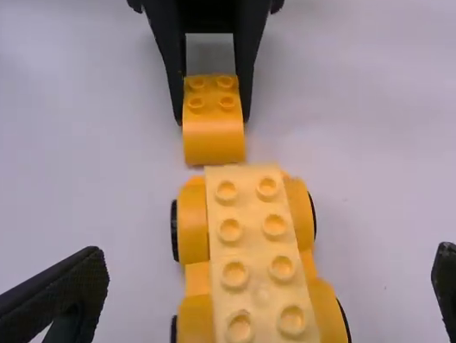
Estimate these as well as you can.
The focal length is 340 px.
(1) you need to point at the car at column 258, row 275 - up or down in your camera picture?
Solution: down
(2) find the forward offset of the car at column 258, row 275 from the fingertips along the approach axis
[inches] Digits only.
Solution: 0.4
